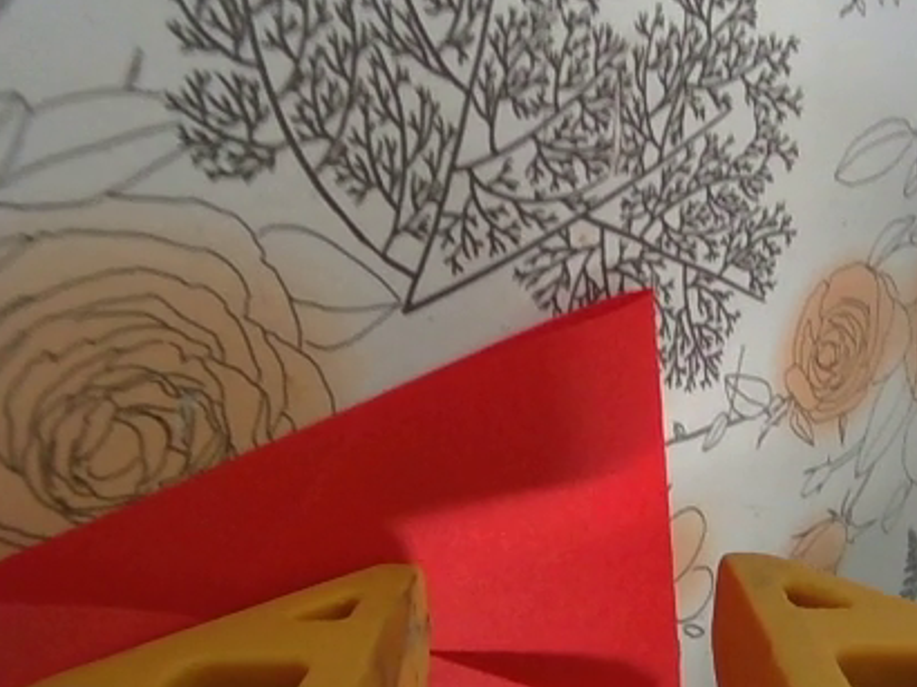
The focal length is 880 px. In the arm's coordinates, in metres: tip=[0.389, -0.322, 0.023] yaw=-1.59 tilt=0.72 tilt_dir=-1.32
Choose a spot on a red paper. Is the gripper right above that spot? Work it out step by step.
Red paper: pixel (508, 473)
Where the gripper would land: (513, 561)
Gap right in the picture ~ 0.000 m
Gap up in the picture ~ 0.011 m
Picture right, in the arm's axes = (cos(yaw), sin(yaw)) = (cos(-1.59), sin(-1.59)) = (-0.019, -1.000)
Picture up, in the arm's axes = (-sin(yaw), cos(yaw)) = (1.000, -0.019)
Move = gap right * picture right + gap up * picture up = 0.000 * (-0.019, -1.000) + 0.011 * (1.000, -0.019) = (0.011, 0.000) m
Target = tip + move = (0.389, -0.322) + (0.011, 0.000) = (0.400, -0.322) m
Distance to move = sqrt(0.011**2 + 0.000**2) = 0.011 m
Lined up (within 0.02 m)? 0.011 < 0.02, so yes
